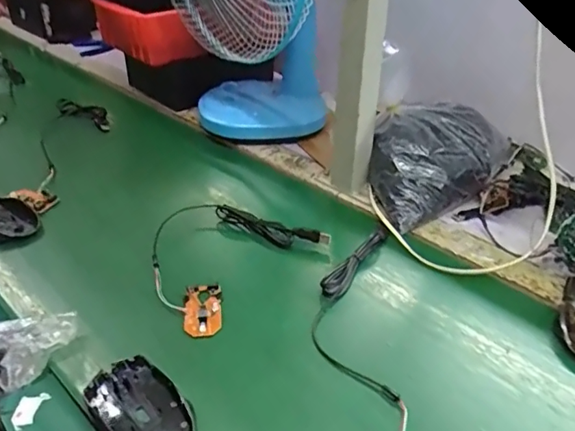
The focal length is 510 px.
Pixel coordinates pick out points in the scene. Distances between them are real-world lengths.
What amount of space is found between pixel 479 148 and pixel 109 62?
3.059 ft

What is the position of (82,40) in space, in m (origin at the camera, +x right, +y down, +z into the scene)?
(-0.520, -0.445, 1.306)

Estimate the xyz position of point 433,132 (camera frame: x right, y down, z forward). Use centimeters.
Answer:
(19.5, -11.1, 68.7)

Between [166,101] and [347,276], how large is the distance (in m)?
0.631

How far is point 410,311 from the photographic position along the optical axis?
52.5cm

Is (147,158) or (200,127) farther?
(147,158)

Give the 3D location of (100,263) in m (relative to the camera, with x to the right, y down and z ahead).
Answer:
(-0.240, 0.061, 0.659)

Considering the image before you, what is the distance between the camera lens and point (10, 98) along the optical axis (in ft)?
3.564

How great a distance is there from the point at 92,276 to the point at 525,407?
0.510m

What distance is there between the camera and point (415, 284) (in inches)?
22.08

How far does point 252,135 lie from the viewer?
84.5 cm

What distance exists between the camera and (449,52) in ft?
3.037

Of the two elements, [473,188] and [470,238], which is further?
[473,188]

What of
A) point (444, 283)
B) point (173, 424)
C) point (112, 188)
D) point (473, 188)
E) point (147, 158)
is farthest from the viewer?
point (147, 158)

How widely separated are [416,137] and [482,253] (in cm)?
17.6

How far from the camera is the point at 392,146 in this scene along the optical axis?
67.2 centimetres

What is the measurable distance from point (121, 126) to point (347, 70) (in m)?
0.720

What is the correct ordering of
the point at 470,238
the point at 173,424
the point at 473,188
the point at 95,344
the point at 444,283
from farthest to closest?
the point at 473,188 > the point at 470,238 > the point at 444,283 > the point at 95,344 > the point at 173,424

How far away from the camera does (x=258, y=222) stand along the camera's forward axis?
652 millimetres

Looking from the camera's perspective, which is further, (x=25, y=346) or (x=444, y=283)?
(x=444, y=283)

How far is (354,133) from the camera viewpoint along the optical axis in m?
0.653

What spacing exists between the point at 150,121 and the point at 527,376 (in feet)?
2.898

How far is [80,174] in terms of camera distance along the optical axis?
84.1cm
